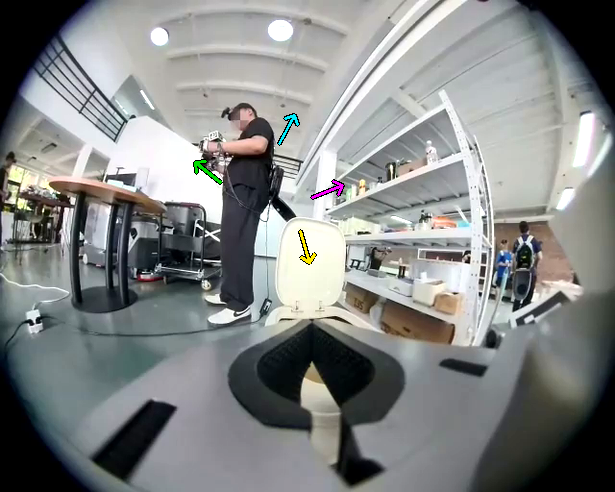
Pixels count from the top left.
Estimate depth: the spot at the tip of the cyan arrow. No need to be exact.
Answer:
The spot at the tip of the cyan arrow sits about 14 feet away.
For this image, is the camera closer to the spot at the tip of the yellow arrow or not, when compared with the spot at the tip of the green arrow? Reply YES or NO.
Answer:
YES
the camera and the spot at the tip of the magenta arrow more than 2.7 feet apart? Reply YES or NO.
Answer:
YES
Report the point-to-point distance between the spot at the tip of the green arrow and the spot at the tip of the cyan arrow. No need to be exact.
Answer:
Approximately 13 feet.
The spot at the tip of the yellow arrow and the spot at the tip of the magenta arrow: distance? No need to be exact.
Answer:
That's roughly 6 feet.
